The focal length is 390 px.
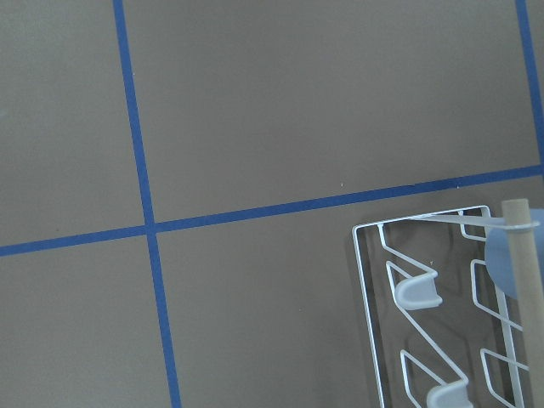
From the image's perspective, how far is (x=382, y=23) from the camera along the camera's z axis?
0.396 metres

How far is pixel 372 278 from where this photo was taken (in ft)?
1.290

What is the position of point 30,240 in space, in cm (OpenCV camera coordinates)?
(-25.0, 3.7, 40.7)

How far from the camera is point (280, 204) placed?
39.8cm

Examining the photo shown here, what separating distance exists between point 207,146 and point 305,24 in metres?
0.158

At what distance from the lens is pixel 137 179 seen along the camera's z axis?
1.324ft

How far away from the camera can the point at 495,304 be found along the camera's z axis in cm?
38.5

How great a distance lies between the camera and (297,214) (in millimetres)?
397

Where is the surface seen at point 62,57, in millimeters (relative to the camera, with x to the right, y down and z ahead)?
(-217, -154, 407)

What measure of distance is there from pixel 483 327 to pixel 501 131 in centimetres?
19.5

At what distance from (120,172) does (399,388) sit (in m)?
0.355

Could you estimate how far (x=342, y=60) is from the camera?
1.302 ft

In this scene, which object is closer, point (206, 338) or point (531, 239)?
point (531, 239)

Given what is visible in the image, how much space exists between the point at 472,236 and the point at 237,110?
0.264 meters

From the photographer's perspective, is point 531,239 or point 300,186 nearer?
point 531,239

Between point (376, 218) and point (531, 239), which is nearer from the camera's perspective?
point (531, 239)

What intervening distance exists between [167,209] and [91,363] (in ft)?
0.579

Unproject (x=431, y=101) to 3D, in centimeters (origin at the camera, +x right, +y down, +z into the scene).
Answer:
(15.9, -10.4, 39.3)

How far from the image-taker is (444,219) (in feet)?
1.161

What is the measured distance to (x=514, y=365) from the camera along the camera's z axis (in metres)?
0.383

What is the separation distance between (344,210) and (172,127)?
19.4 centimetres
